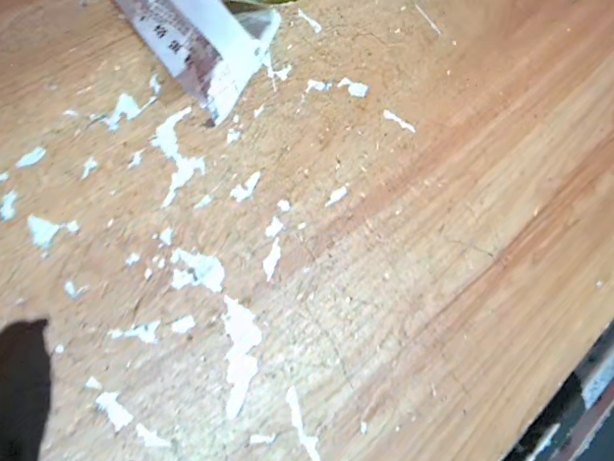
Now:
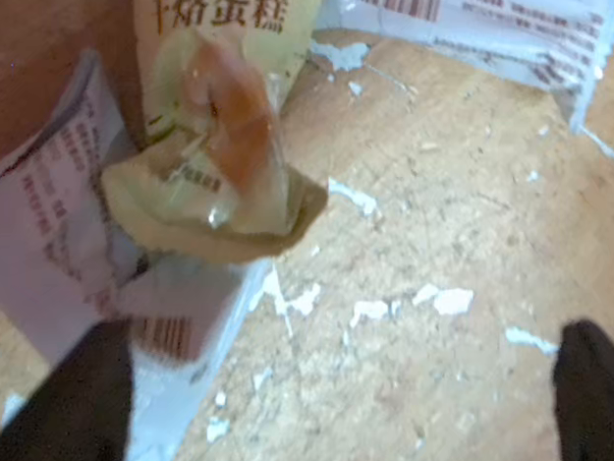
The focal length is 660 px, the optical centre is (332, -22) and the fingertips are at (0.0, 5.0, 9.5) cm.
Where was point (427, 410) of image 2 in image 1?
[343, 148]
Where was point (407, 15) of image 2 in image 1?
out of view
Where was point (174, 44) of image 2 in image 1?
out of view
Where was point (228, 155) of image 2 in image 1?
out of view
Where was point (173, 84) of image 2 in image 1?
out of view
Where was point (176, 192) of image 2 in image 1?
out of view
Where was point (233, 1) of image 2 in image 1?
out of view
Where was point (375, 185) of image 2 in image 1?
[321, 18]
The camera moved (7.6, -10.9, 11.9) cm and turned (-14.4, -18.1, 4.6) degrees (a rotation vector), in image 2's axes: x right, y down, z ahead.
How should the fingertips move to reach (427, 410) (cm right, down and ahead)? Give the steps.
Match in image 1: (343, 148)
Lens distortion: small
Corrected for the turn = (343, 148) rotated by (14.4, 18.1, -4.6) degrees = (564, -28)
Parallax in y = -28 - 410 = -438 px
Pixels from centre = -28 - (-22) = -6 px
Depth = (focal length · move down - pixels from centre · move ahead) / parallax = (660 · (-10.9) - (-6) · 11.9) / (-438) = (-7194 - (-71.4)) / (-438) = -7122.6 / (-438) = 16.3 cm
Right of the camera ≈ 2.3 cm
Down from the camera ≈ 10.0 cm
From the fingertips = (right, down, depth) - fingertips = (2.3, 10.0, 16.3) - (0.0, 5.0, 9.5) = (2.3, 5.0, 6.8) cm
Between the fingers? no
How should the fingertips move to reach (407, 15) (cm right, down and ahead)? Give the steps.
Match in image 1: out of view, so can't triangulate
Estimated depth ≈ 15.0 cm
Right of the camera = (x - centre x) · depth / focal length = (407 - 332) · 15.0 / 660 = 1.7 cm
Down from the camera = (y - centre y) · depth / focal length = (15 - (-22)) · 15.0 / 660 = 0.8 cm
From the fingertips = (right, down, depth) - fingertips = (1.7, 0.8, 15.0) - (0.0, 5.0, 9.5) = (1.7, -4.2, 5.5) cm
Between the fingers? no
